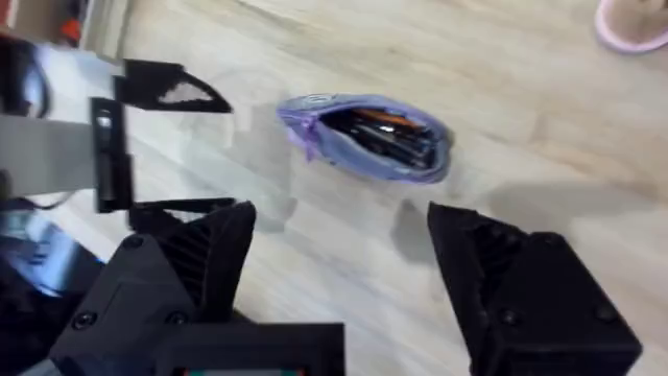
Report the depth value at the surface at (501, 182).
1: 77 mm 2: 252 mm 3: 139 mm 4: 455 mm
Answer:
4
What's the distance to the surface at (443, 360) from the camera position?
1: 46 mm 2: 216 mm 3: 99 mm 4: 469 mm
Answer:
4
Looking at this photo, what's the depth of the surface at (372, 57)?
1: 1020 mm 2: 518 mm 3: 2006 mm 4: 263 mm
Answer:
2
Estimate depth: the surface at (479, 23).
1: 473 mm 2: 223 mm 3: 105 mm
Answer:
1
Which is nearer to us in this shot, the surface at (648, 203) or the surface at (269, 279)?
1: the surface at (648, 203) 2: the surface at (269, 279)
Answer:
1
What distance is the surface at (398, 156) from the camera at?
1: 467 mm 2: 1158 mm 3: 735 mm
Answer:
1
